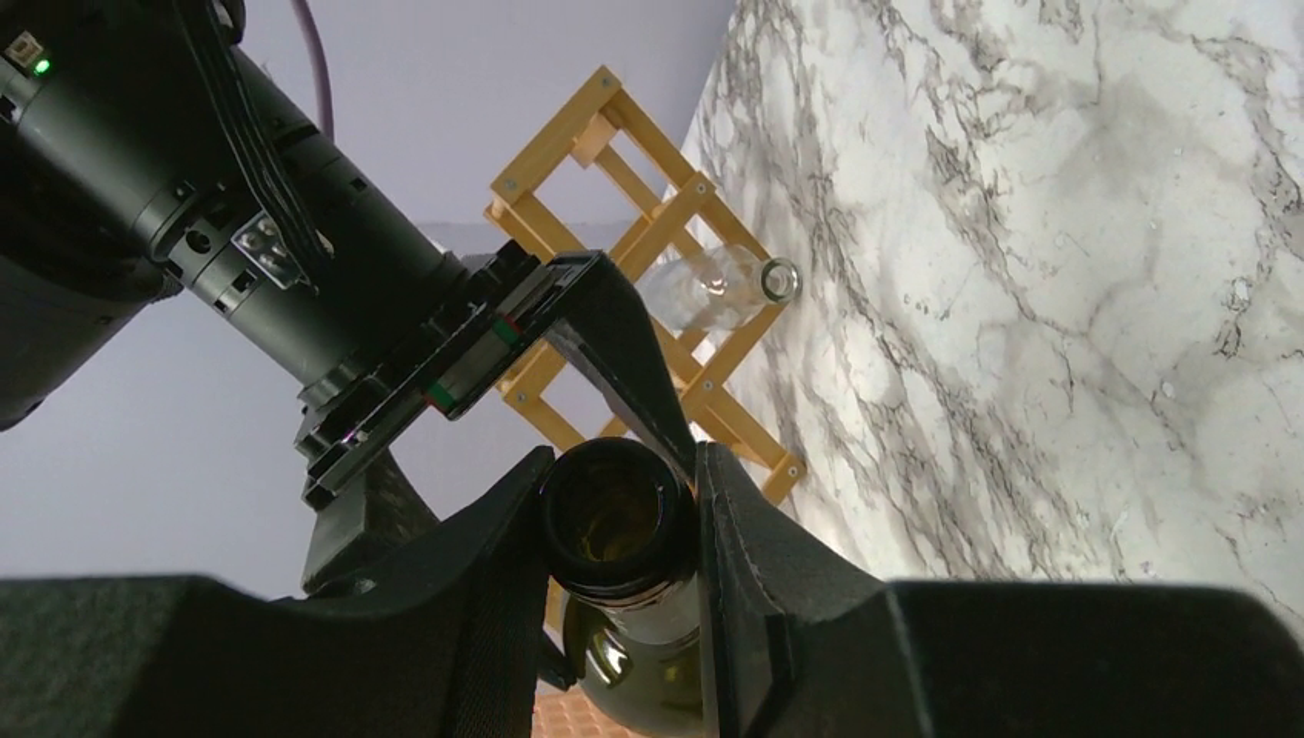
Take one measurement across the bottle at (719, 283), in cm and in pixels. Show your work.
Real span: about 6.9 cm
Opposite edges: (709, 249), (733, 328)
Span in pixels = sqrt((733 - 709)^2 + (328 - 249)^2) = 83 px
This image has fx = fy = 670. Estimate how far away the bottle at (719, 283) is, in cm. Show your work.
Depth = focal length * real span / span in pixels = 670 * 6.9 / 83 = 55.7 cm
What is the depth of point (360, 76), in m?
0.682
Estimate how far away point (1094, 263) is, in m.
0.293
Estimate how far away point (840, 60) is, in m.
0.468
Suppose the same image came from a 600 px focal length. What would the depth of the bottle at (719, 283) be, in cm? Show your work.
Depth = focal length * real span / span in pixels = 600 * 6.9 / 83 = 49.9 cm
